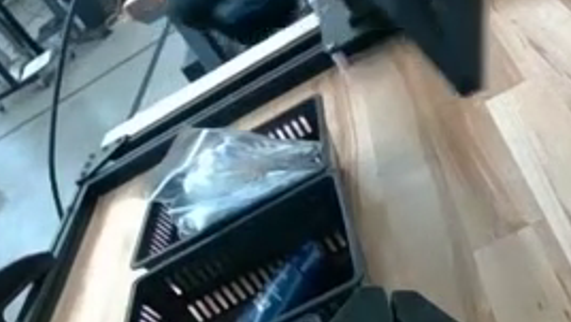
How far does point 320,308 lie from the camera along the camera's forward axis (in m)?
0.333

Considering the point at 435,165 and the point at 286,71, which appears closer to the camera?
the point at 435,165

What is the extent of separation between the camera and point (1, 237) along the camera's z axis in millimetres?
3565

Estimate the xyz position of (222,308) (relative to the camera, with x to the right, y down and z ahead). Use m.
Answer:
(-0.042, 0.099, 0.462)

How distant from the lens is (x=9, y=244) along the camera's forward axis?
344.8 cm

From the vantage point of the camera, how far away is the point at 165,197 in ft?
1.634

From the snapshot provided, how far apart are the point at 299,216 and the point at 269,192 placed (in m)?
0.026

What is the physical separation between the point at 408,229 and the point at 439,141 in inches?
3.41

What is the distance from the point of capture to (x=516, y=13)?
573mm

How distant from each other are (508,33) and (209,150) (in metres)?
0.262

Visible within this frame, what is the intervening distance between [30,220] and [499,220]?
3.441 metres

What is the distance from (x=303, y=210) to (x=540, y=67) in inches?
8.01

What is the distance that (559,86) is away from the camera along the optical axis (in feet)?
1.495

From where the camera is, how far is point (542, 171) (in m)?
0.400

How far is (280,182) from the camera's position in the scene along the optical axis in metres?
0.456

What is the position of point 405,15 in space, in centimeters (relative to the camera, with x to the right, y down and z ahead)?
(4.3, -5.1, 24.7)

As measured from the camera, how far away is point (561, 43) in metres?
0.497

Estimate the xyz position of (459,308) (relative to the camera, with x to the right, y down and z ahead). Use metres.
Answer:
(0.091, 0.077, 0.353)

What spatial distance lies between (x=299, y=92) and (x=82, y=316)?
29.5 centimetres

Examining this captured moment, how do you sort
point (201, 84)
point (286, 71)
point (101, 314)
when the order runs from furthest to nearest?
point (201, 84) → point (286, 71) → point (101, 314)

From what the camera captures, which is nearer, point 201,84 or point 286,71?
point 286,71

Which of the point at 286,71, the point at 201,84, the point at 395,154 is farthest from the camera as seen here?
the point at 201,84
